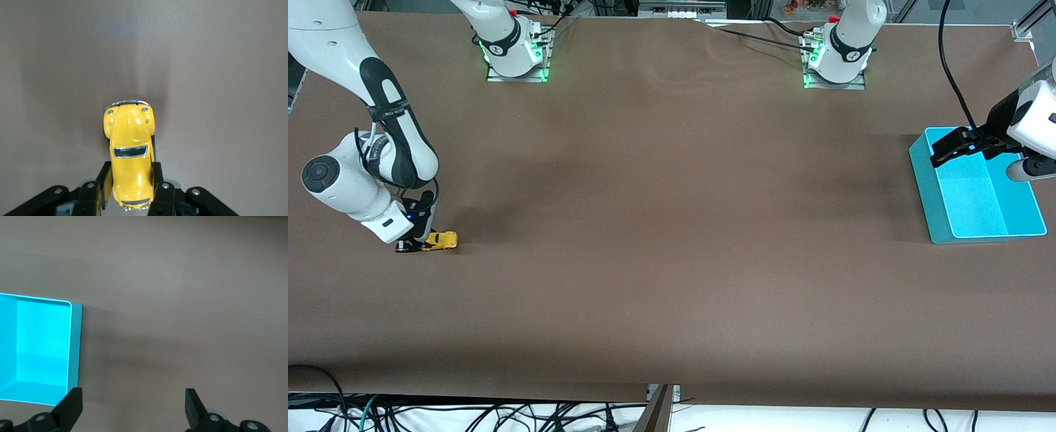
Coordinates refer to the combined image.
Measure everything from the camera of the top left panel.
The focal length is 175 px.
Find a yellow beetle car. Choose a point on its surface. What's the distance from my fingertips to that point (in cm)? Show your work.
Where the fingertips would meet: pixel (133, 172), depth: about 16.4 cm
Yellow beetle car: pixel (130, 149), depth: about 14.5 cm
Forward = object depth - fingertip depth = 14.5 - 16.4 = -1.9 cm
Right of the fingertips: about -0.2 cm
Down from the fingertips: about -2.6 cm
Straight-line distance = sqrt(forward^2 + right^2 + down^2) = sqrt((-1.9)^2 + (-0.2)^2 + (-2.6)^2) = 3.2 cm
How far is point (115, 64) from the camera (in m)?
0.160
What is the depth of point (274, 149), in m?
0.192
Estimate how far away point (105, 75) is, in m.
0.161
